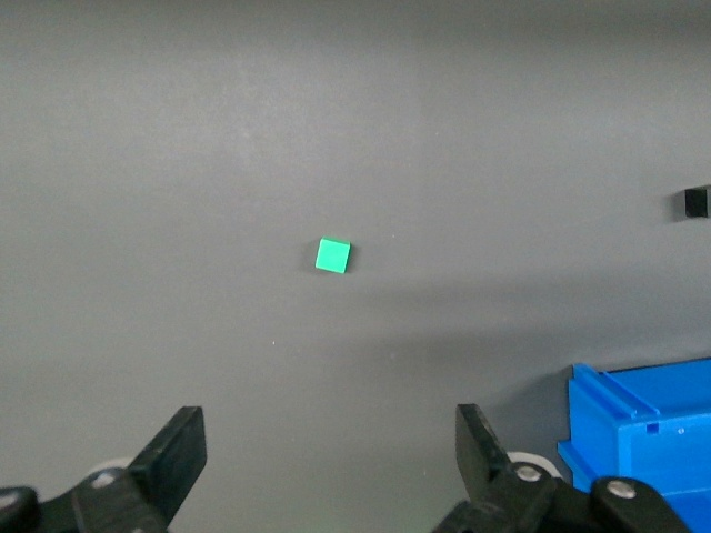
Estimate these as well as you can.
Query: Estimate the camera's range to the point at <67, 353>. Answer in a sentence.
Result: It's 0.567 m away.
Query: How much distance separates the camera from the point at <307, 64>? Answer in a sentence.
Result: The depth is 0.513 m.
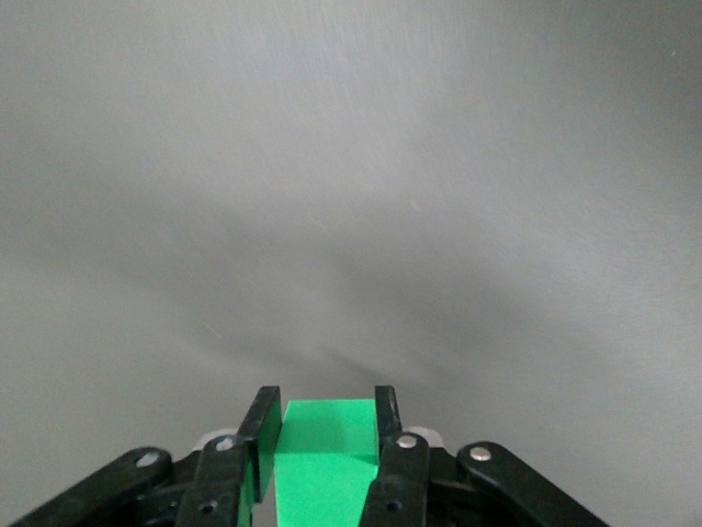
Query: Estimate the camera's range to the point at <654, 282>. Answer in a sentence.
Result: It's 0.221 m away.
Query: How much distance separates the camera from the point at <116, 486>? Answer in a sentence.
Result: The depth is 0.098 m.
